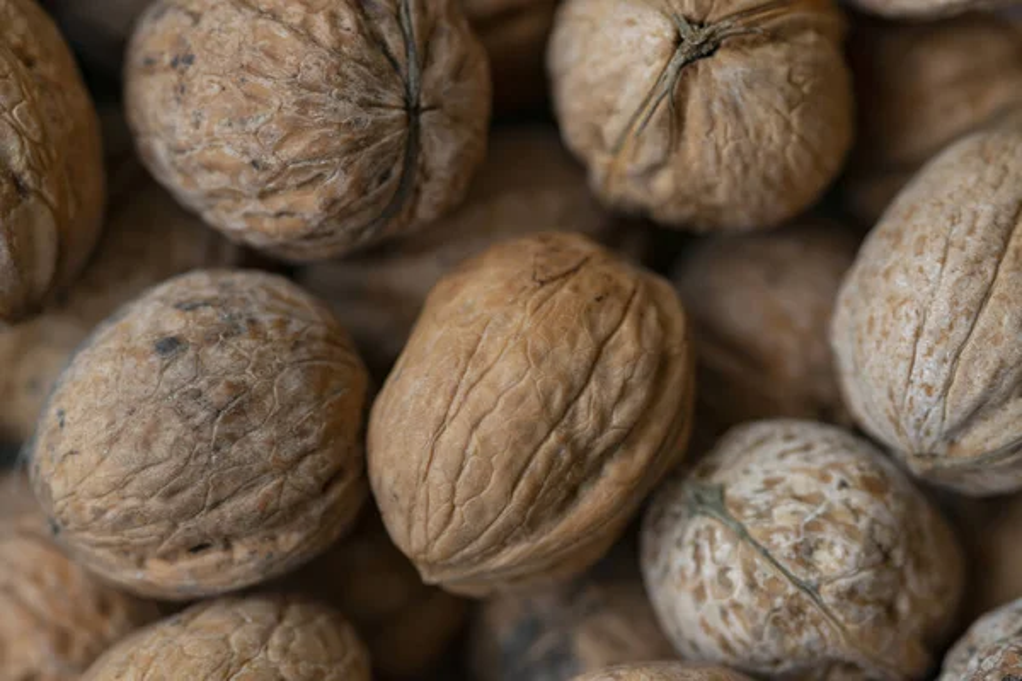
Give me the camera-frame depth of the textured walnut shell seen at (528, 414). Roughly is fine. 149 mm or so.
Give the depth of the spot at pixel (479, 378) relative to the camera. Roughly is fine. Estimated at 151 mm.
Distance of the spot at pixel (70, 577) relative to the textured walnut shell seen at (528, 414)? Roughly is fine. 61 mm or so.
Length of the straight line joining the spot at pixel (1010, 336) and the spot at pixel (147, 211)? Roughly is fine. Around 102 mm.
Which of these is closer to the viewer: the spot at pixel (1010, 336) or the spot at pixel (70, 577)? The spot at pixel (1010, 336) is the nearer one.
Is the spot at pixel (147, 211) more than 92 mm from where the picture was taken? Yep.
